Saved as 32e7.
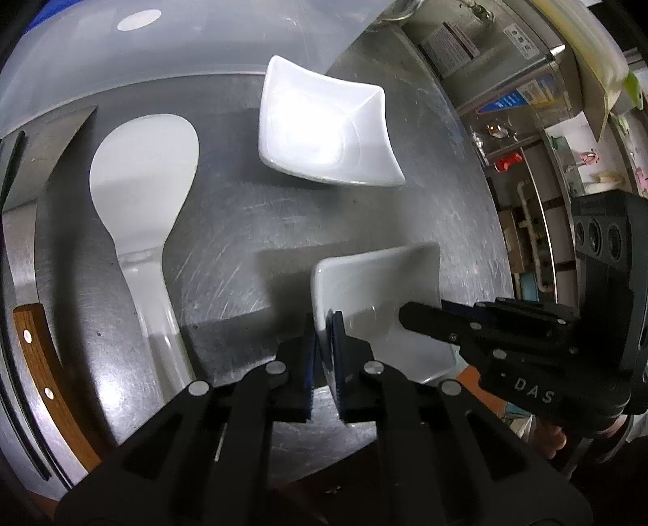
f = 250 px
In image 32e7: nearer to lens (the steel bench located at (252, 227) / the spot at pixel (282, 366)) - the spot at pixel (282, 366)
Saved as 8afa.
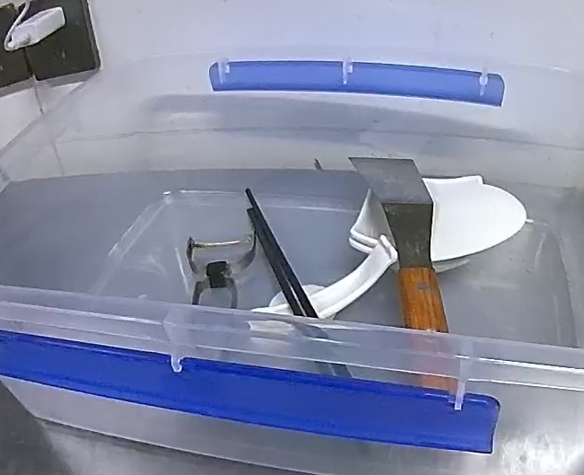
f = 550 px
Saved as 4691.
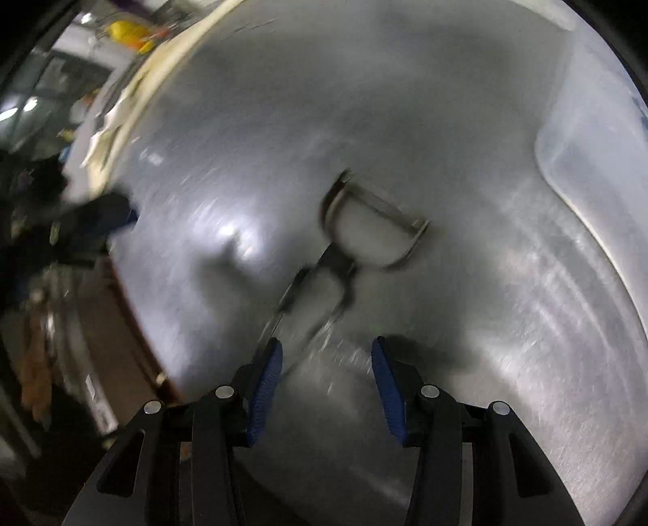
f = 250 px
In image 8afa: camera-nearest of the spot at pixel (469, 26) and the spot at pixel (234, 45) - the spot at pixel (469, 26)
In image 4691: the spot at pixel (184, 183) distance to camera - 0.177m
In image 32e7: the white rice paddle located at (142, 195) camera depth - 0.108m
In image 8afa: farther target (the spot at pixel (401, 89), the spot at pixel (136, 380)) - the spot at pixel (401, 89)
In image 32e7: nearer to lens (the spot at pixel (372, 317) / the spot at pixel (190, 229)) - the spot at pixel (190, 229)
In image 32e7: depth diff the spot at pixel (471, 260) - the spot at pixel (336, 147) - 0.065m
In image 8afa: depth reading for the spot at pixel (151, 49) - 0.425m
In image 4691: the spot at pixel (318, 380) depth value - 0.121m
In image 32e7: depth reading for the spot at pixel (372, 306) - 0.156m
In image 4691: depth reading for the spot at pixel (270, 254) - 0.137m
